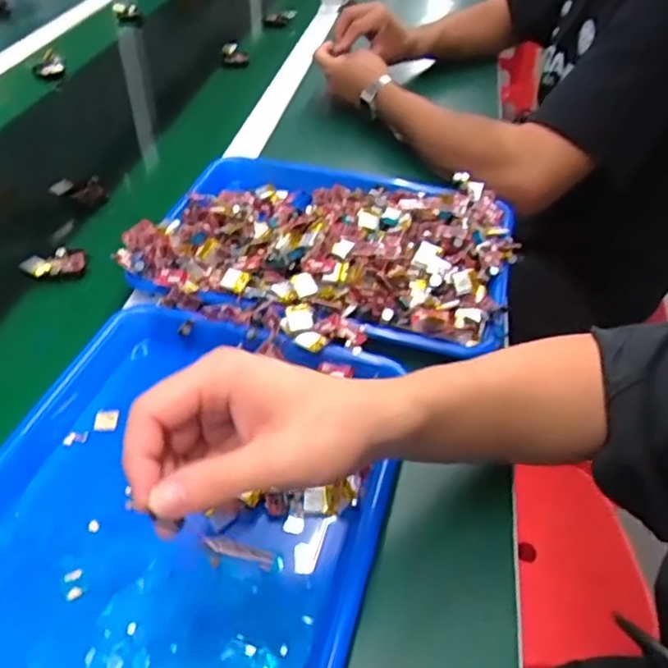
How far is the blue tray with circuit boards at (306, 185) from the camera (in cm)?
60.2
